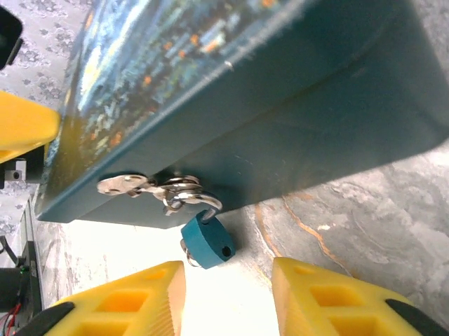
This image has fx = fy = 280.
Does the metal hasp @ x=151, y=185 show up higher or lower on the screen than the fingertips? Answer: higher
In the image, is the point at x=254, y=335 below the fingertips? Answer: yes
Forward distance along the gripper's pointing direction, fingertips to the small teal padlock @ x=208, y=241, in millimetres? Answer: 22 millimetres
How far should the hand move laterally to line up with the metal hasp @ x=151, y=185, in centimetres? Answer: left 2.6 centimetres
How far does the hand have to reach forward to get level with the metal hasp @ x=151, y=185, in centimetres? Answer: 1.1 centimetres
